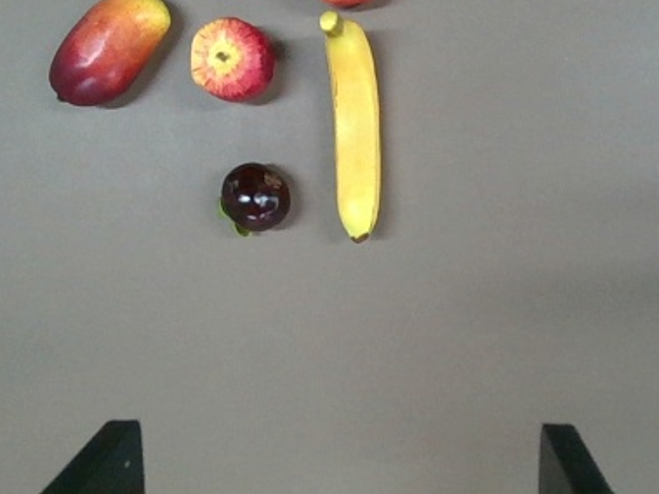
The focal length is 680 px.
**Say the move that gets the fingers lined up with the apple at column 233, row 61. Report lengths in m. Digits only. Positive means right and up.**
-0.112, 0.144

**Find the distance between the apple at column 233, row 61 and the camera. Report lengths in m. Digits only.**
0.551

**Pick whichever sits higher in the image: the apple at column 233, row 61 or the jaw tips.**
the apple at column 233, row 61

